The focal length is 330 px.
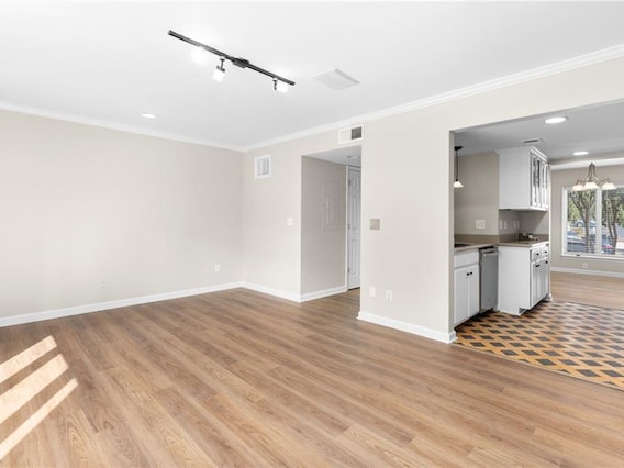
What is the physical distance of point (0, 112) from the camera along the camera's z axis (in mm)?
3840

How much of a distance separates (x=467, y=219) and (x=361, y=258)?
7.61 ft

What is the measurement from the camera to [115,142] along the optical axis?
15.3 ft

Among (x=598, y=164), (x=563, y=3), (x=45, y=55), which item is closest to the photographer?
(x=563, y=3)

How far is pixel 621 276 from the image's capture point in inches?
280

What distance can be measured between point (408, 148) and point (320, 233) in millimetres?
2169

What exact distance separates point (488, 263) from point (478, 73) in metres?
2.53

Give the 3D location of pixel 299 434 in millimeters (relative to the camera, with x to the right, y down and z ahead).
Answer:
(-75, 1200, 1953)

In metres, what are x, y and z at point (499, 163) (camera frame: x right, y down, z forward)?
(2.89, -1.09, 4.99)

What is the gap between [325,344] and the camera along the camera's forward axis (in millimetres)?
3373

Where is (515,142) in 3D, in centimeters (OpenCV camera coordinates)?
(284, -128, 449)

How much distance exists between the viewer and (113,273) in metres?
4.70

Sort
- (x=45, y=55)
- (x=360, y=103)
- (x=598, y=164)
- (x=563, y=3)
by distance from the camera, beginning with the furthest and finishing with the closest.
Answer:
(x=598, y=164), (x=360, y=103), (x=45, y=55), (x=563, y=3)

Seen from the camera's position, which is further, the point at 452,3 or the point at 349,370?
the point at 349,370

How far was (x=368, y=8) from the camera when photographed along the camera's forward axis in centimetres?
206

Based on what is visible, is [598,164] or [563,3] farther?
[598,164]

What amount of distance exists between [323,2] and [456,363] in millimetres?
2992

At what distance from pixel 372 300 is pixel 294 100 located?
254 centimetres

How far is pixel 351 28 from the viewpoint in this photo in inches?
89.6

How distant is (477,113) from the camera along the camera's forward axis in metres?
3.18

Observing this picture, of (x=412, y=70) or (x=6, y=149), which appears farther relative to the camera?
(x=6, y=149)

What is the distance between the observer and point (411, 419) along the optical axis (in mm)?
2091

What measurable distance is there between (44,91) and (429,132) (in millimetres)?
4119
